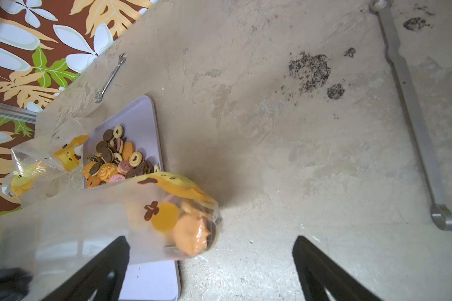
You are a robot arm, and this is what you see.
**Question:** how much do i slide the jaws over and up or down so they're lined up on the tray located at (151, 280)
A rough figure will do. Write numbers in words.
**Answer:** Eleven centimetres left and twenty-five centimetres down.

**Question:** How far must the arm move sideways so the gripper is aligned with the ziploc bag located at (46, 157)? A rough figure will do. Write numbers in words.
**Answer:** Thirty-five centimetres left.

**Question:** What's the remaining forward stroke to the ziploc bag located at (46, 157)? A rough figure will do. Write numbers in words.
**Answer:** Twenty-five centimetres.

